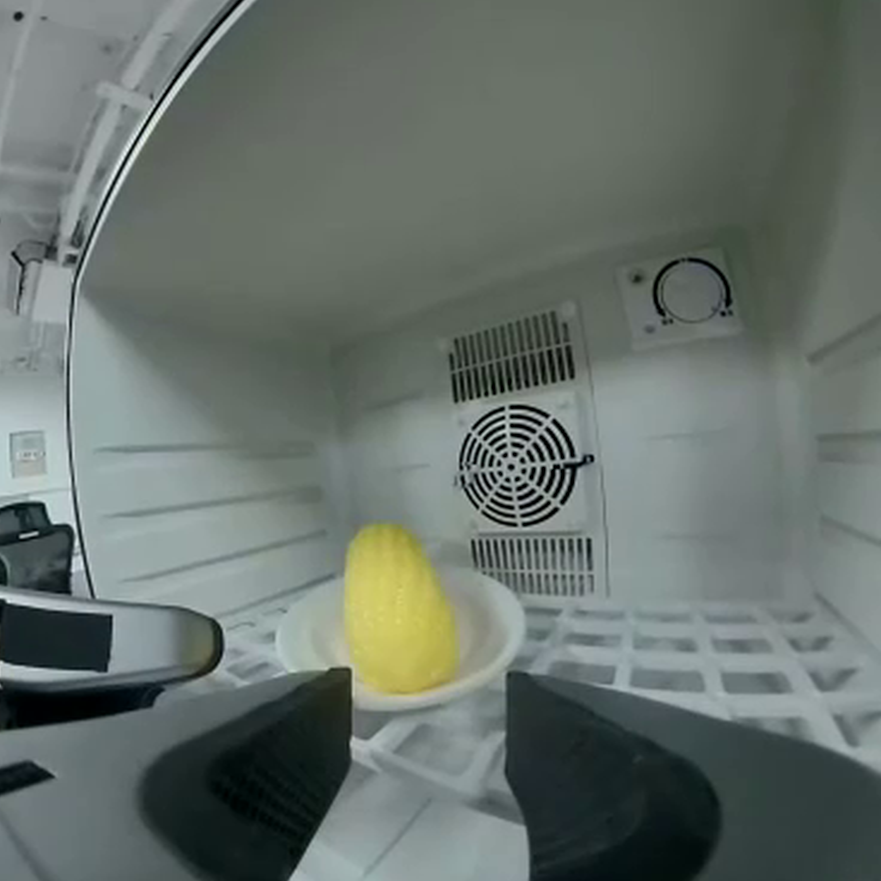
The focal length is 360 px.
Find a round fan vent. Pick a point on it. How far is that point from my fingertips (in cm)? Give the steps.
Where the fingertips would meet: at (410, 659), depth ≈ 10.7 cm
Round fan vent: at (523, 463), depth ≈ 23.5 cm
Forward = object depth - fingertip depth = 23.5 - 10.7 = 12.8 cm
Right of the fingertips ≈ 6.7 cm
Down from the fingertips ≈ -7.0 cm
Total distance = √(forward² + right² + down²) = √(12.8² + 6.7² + (-7.0)²) = 16.1 cm
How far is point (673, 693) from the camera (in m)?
0.11
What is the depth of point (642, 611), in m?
0.18
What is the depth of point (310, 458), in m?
0.31
